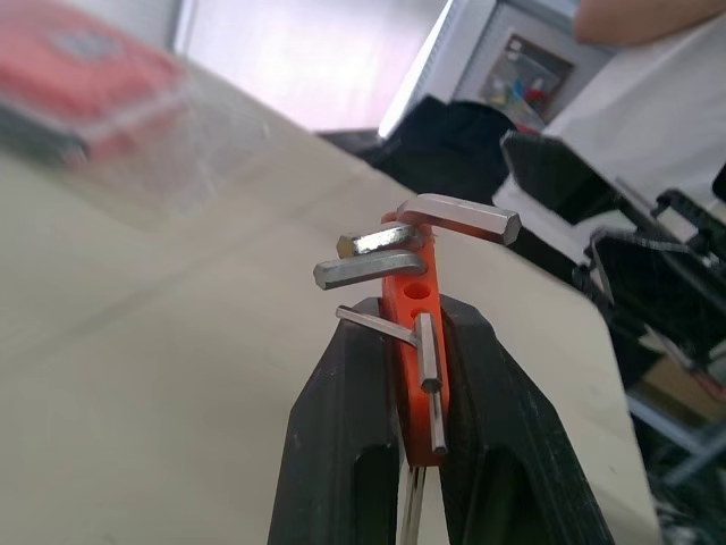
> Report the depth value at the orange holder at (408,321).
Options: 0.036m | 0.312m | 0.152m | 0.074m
0.074m
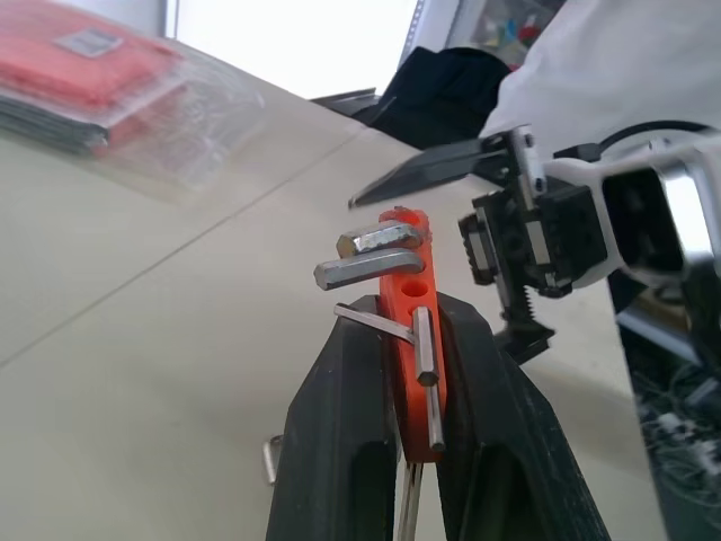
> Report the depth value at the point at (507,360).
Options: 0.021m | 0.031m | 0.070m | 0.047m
0.070m
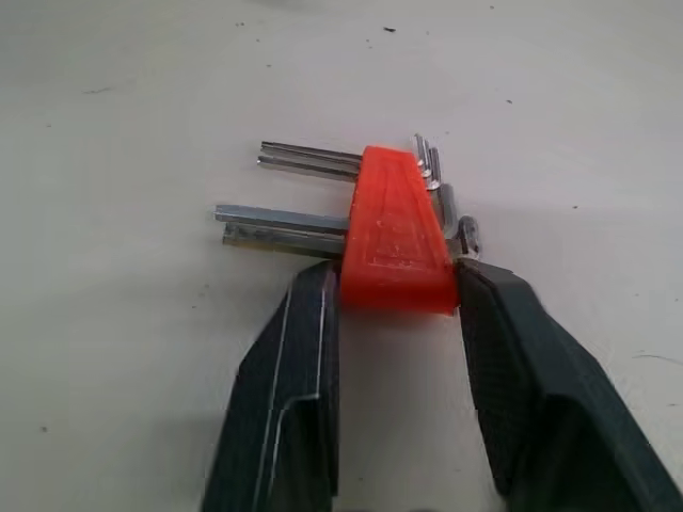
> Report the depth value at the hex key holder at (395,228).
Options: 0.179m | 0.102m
0.102m
